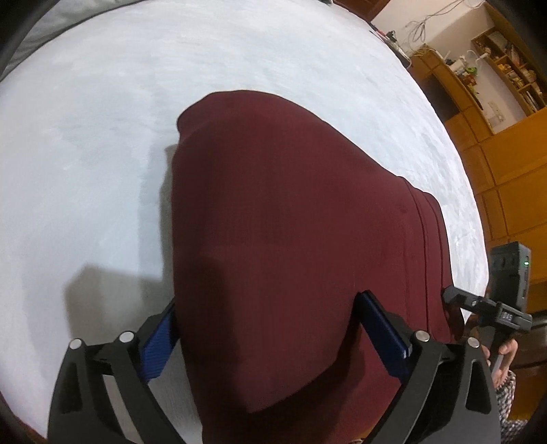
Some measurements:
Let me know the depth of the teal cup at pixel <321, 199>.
Teal cup not visible.
What's the distance from my viewpoint to the surface at <193, 292>?
~0.093 m.
how far the dark red pants at pixel <291, 205> from the surface at <411, 257>
~0.142 m.
